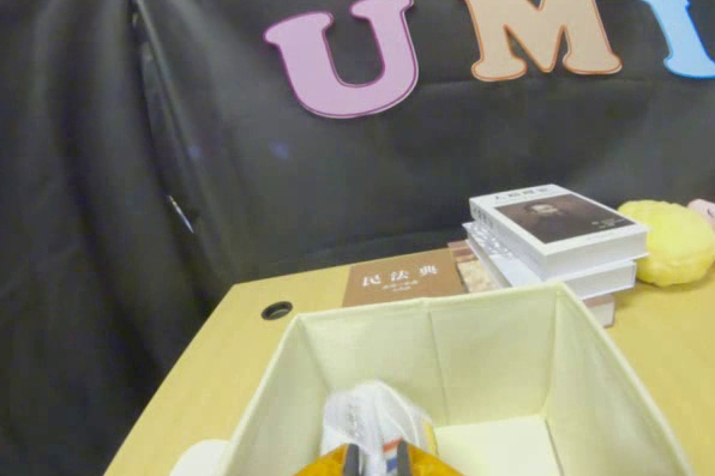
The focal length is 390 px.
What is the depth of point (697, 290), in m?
0.456
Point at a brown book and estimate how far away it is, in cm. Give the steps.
Location: (404, 278)
Edges: (347, 283), (459, 270)
Size in the image = √((459 - 347)² + (283 - 270)²) = 113 px
Actual size ≈ 17.7 cm
Distance from the camera = focal length · actual size / size in the image = 390 · 17.7 / 113 = 61.1 cm
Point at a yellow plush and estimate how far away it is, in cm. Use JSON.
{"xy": [668, 243], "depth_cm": 45.3}
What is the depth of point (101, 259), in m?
0.713
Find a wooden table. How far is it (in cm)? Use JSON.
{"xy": [710, 354], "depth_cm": 35.2}
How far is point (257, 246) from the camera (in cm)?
96.8
